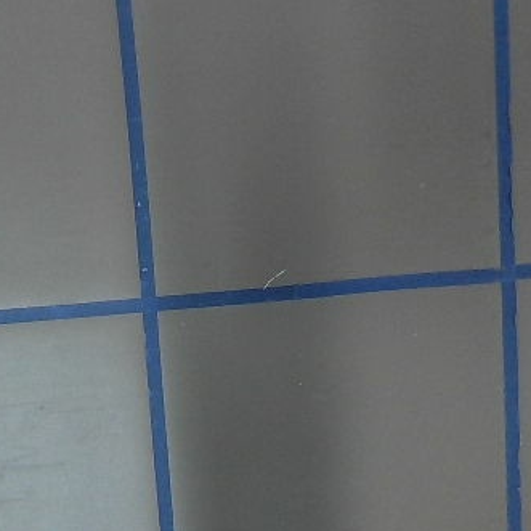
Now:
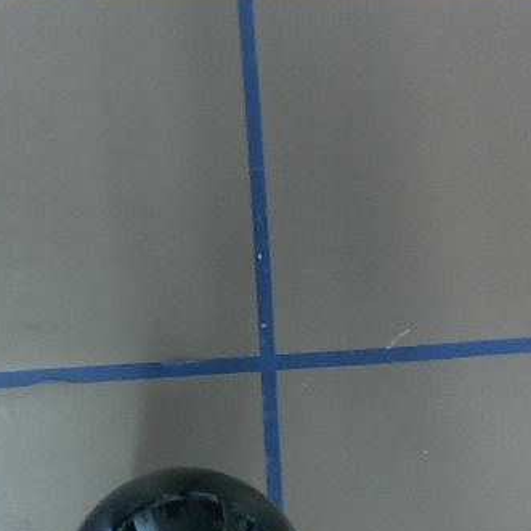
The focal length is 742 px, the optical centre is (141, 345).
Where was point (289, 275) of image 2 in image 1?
[169, 221]
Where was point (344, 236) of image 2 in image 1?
[222, 182]
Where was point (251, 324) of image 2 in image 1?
[132, 269]
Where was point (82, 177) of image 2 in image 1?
out of view
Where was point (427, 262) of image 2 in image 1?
[305, 204]
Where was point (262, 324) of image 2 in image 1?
[143, 268]
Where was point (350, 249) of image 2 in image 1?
[228, 194]
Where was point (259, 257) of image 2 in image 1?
[139, 205]
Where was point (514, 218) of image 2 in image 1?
[395, 157]
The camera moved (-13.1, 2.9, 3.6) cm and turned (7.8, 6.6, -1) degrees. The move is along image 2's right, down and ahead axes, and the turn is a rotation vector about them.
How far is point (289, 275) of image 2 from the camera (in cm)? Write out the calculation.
In image 1: (169, 221)
Lens distortion: small
With the camera's turn undone = (169, 221) rotated by (-7.8, -6.6, 1) degrees = (85, 323)
Disparity in x = 85 − 289 = -204 px
Pixels from centre = 85 − 141 = -56 px
Depth = (focal length × move right − pixels from centre × move ahead) ÷ disparity = (742 × (-13.1) − (-56) × 3.6) ÷ (-204) = (-9720.2 − (-201.6)) ÷ (-204) = -9518.6 ÷ (-204) = 46.7 cm
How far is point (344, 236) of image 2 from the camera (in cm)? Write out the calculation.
In image 1: (222, 182)
Lens distortion: small
With the camera's turn undone = (222, 182) rotated by (-7.8, -6.6, 1) degrees = (137, 287)
Disparity in x = 137 − 344 = -207 px
Pixels from centre = 137 − 141 = -4 px
Depth = (focal length × move right − pixels from centre × move ahead) ÷ disparity = (742 × (-13.1) − (-4) × 3.6) ÷ (-207) = (-9720.2 − (-14.4)) ÷ (-207) = -9705.8 ÷ (-207) = 46.9 cm
